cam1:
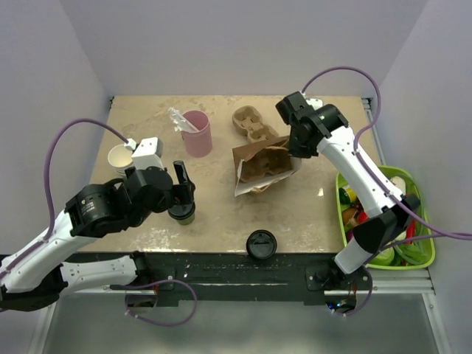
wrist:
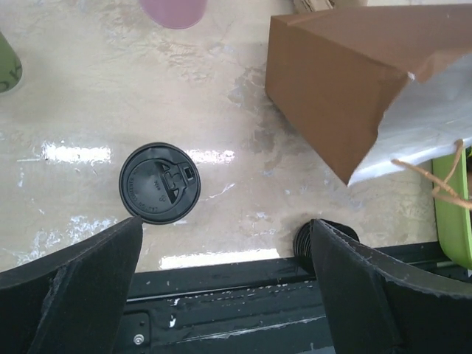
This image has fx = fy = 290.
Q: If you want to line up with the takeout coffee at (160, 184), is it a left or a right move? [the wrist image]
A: left
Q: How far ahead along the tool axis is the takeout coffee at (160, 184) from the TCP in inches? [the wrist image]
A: 4.8
